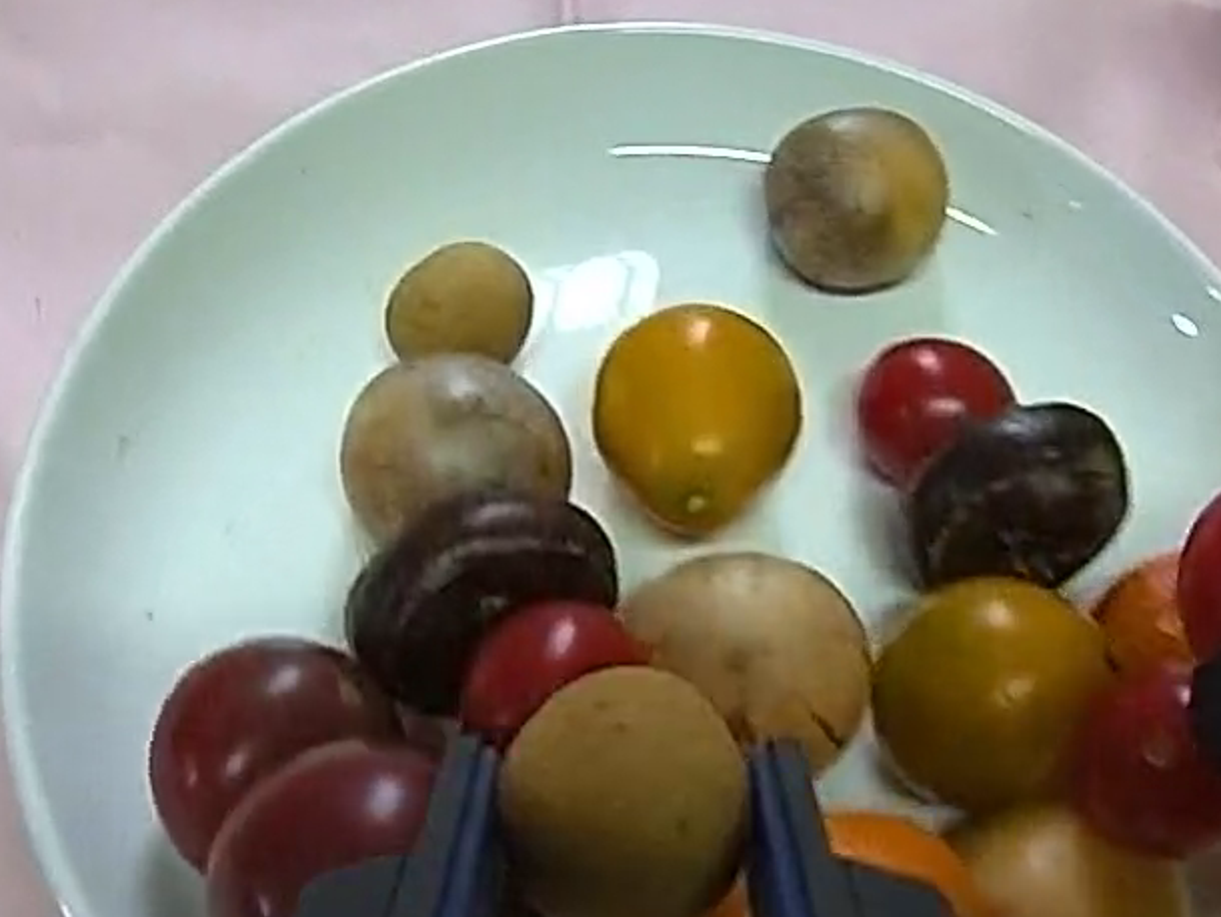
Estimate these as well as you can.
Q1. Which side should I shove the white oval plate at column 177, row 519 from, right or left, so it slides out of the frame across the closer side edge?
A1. right

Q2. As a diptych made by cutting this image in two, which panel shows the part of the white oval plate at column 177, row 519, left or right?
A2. left

